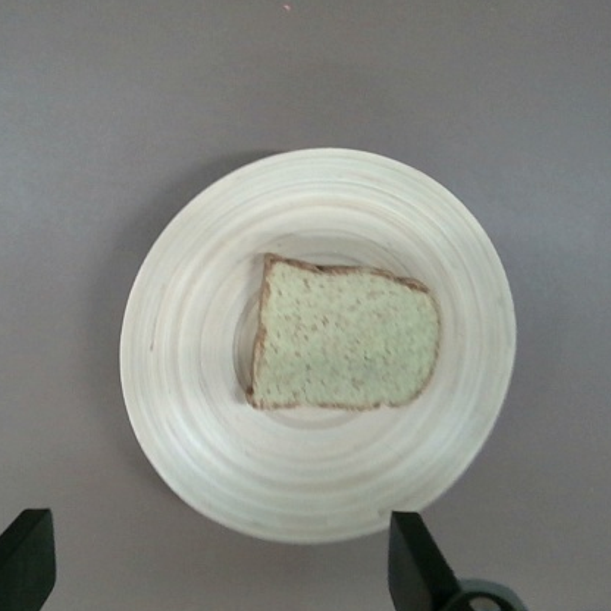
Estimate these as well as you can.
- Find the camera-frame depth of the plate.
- The depth is 46.5 cm.
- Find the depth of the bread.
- The depth is 43.6 cm.
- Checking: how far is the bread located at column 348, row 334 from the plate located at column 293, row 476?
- Just about 12.7 cm.
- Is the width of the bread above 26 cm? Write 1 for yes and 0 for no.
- 0
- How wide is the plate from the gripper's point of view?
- Around 30.1 cm, I'd say.
